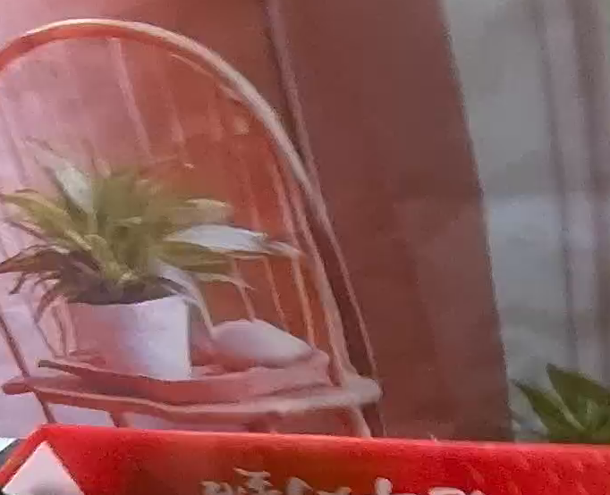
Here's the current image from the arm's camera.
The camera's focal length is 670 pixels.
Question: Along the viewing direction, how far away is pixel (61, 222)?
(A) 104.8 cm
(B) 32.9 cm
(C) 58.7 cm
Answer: C

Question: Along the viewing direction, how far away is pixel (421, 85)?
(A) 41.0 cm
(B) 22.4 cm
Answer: A

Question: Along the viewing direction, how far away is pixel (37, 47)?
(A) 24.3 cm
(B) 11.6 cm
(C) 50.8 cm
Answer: C

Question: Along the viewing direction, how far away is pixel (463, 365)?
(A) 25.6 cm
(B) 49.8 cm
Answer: B

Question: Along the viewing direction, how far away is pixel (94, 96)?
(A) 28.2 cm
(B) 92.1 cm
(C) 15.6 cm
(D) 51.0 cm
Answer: D

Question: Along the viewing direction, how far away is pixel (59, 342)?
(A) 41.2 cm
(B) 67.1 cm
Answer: B

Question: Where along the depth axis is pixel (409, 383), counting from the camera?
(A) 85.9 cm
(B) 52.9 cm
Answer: B

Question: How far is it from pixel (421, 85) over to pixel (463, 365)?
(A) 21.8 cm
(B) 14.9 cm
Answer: A

